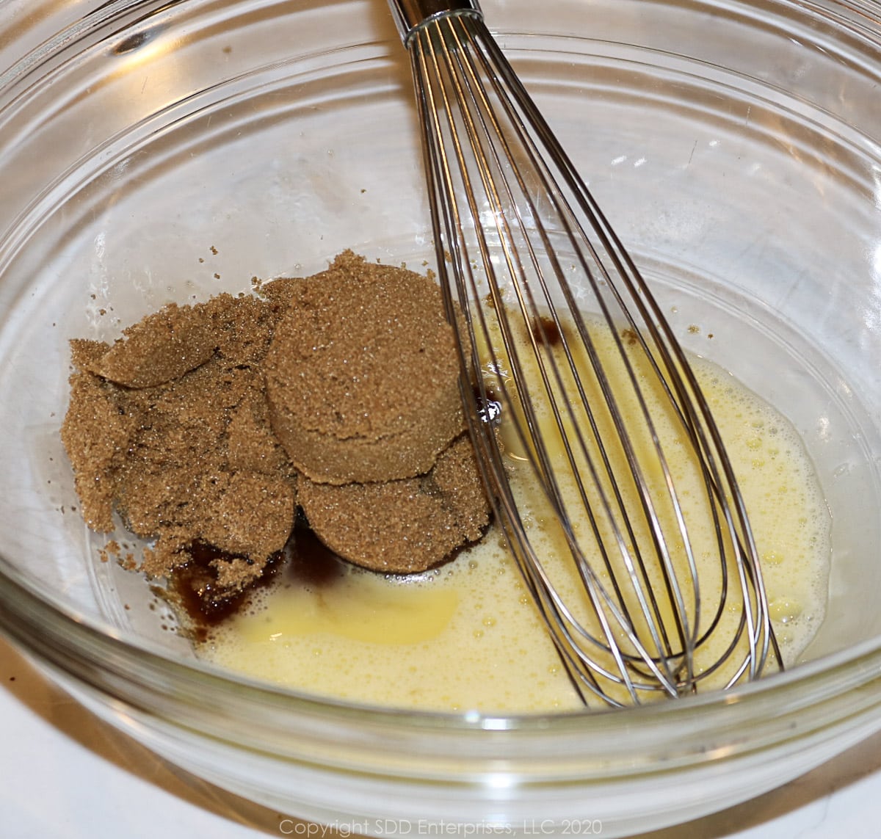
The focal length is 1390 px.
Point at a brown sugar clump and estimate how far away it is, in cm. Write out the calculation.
Position in the image: (263, 396)
Endpoints: (69, 453), (459, 411)
Size in the image = √((459 - 69)² + (453 - 411)²) = 392 px
Actual size ≈ 10.5 cm
Distance = focal length × actual size / size in the image = 1390 × 10.5 / 392 = 37.2 cm
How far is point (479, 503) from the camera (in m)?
0.379
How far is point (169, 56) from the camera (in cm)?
42.5
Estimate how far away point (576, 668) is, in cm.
35.5
